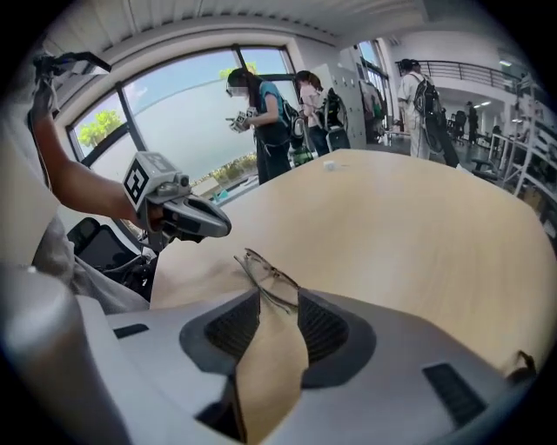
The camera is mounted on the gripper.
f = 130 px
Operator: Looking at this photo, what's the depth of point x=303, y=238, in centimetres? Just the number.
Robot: 22.0
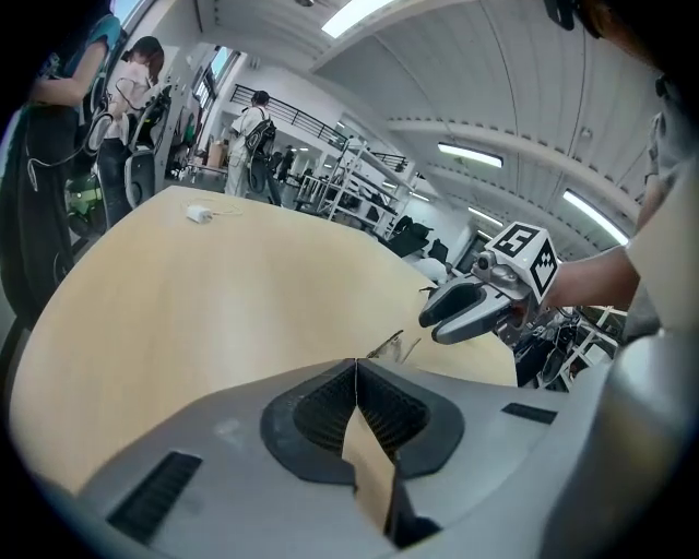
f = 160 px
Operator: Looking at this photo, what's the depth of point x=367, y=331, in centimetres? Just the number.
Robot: 22.9
